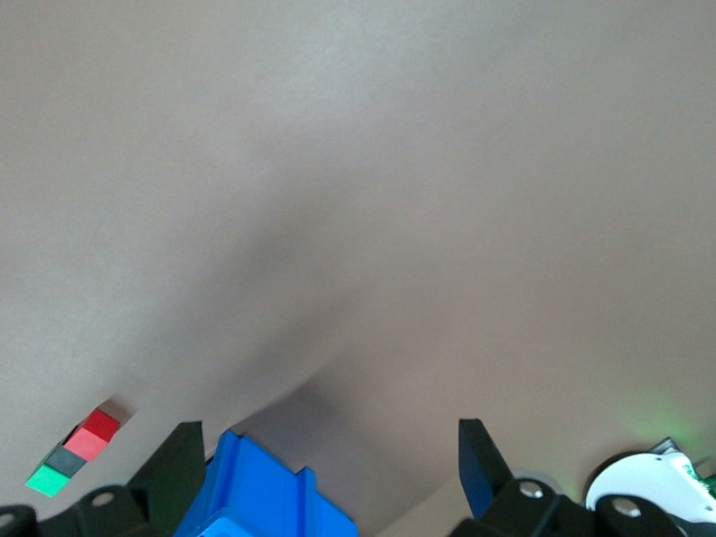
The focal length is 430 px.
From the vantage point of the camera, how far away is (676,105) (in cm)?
47.8

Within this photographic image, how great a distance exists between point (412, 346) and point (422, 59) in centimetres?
32.5

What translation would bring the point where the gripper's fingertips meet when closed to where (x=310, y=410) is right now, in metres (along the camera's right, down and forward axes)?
(-0.053, 0.119, 0.389)

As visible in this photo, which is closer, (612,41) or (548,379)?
(612,41)

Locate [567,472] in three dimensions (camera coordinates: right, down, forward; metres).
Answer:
(0.308, 0.301, 0.637)

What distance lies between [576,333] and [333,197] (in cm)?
36.1

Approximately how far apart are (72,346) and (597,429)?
69.8 cm

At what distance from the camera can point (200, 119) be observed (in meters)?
0.432

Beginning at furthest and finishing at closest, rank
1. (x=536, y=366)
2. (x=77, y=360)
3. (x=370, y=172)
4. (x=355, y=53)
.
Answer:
(x=536, y=366)
(x=77, y=360)
(x=370, y=172)
(x=355, y=53)

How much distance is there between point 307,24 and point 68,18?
0.216 metres

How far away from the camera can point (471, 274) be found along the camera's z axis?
51.7 centimetres

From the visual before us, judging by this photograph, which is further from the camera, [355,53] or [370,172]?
[370,172]

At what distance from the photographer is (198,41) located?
0.409m

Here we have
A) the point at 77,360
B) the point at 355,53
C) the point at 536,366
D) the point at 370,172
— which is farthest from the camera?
the point at 536,366

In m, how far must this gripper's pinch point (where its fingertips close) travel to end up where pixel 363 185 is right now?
0.342

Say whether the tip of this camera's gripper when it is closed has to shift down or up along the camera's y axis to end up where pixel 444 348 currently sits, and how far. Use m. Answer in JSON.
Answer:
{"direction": "down", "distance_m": 0.039}

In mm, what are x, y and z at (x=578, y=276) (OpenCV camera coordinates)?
(270, 8, 534)

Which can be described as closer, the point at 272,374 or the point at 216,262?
the point at 216,262

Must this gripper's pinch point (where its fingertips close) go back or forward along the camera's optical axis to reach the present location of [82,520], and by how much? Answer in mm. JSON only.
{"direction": "back", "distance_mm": 67}

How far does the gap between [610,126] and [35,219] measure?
626 millimetres

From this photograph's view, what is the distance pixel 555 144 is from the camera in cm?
47.8

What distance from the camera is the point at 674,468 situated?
2.032 ft

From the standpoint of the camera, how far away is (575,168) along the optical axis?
489 mm

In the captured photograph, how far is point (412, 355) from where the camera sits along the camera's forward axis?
1.784 ft

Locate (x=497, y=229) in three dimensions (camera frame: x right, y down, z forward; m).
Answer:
(0.159, -0.047, 0.502)

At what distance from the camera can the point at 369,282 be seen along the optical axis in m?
0.507

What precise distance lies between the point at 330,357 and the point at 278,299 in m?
0.099
